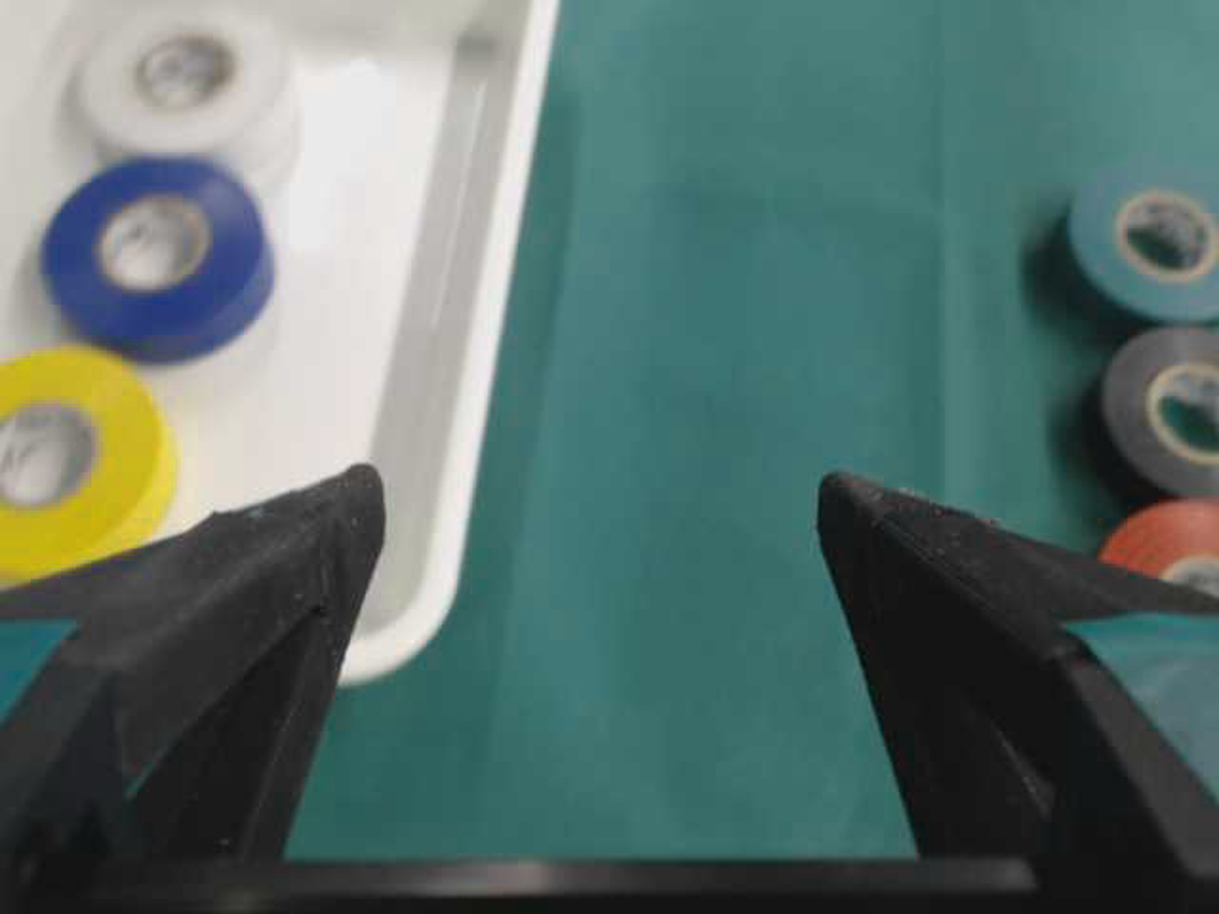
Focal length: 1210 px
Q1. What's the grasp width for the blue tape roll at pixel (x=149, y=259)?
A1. About 7.3cm across.

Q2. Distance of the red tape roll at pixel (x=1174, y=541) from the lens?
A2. The depth is 38.5cm.

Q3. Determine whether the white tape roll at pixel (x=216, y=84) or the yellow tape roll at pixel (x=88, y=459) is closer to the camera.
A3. The nearer one is the yellow tape roll.

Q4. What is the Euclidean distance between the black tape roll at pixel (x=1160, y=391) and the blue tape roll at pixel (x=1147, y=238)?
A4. Somewhere around 7.2cm.

